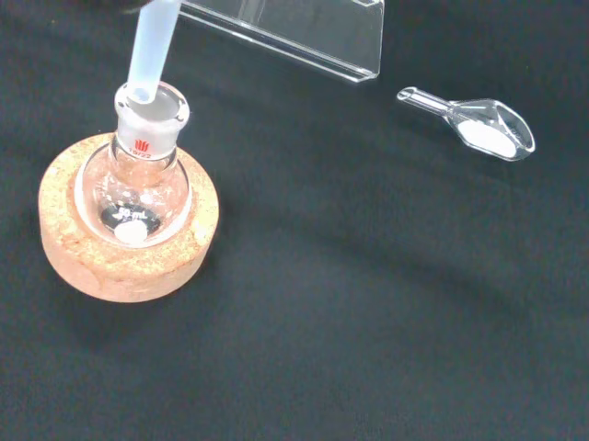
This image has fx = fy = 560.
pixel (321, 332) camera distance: 11 in
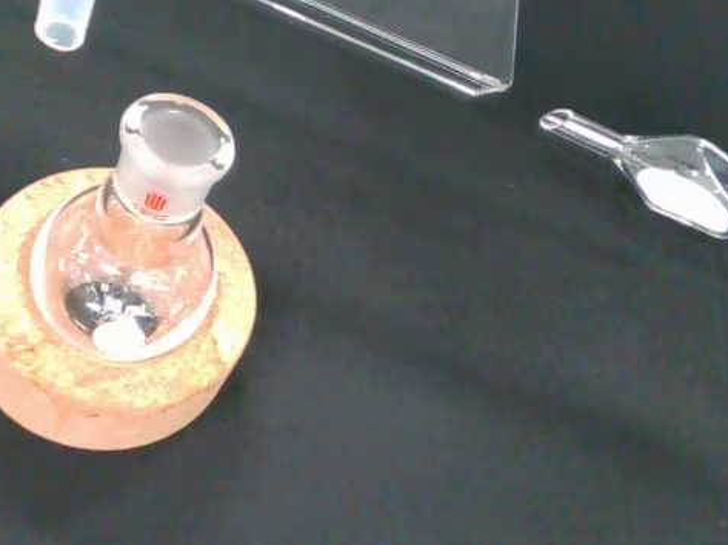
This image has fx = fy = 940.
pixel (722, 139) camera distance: 19 in
